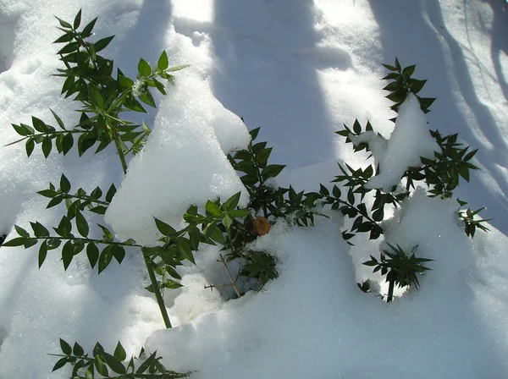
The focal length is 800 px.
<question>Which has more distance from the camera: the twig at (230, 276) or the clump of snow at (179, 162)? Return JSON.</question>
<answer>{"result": "twig"}</answer>
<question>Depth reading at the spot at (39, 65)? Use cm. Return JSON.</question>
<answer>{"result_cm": 120.4}</answer>
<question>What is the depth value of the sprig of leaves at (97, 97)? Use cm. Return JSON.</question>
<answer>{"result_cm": 77.9}</answer>
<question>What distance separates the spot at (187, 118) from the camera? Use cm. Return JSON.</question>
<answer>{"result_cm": 81.4}</answer>
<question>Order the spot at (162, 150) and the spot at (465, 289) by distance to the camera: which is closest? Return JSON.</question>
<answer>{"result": "spot at (162, 150)"}</answer>
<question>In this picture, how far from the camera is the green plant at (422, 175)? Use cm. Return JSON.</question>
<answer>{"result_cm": 91.4}</answer>
